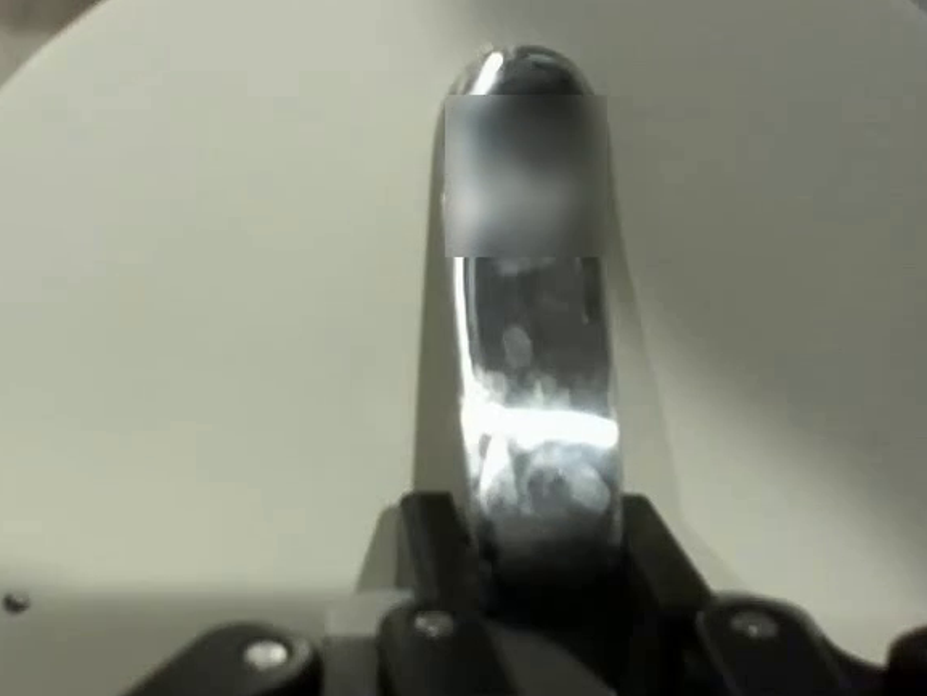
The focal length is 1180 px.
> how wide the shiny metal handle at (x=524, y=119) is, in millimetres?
20 millimetres.
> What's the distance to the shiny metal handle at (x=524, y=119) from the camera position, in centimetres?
15.1 centimetres.
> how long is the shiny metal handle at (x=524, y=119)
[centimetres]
6.9 centimetres.
